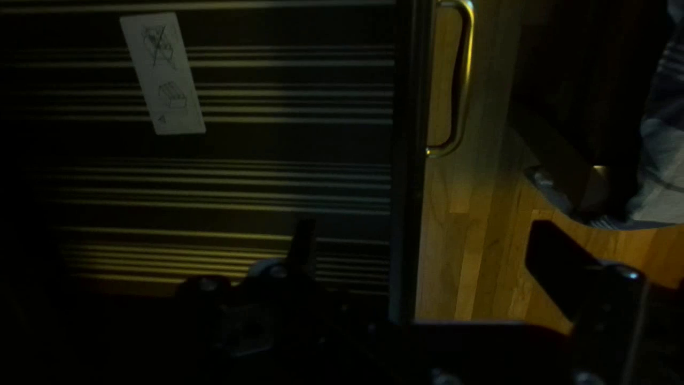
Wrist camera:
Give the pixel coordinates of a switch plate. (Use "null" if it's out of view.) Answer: null
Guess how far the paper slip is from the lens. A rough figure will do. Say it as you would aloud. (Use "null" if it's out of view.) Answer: Thirty-three centimetres.
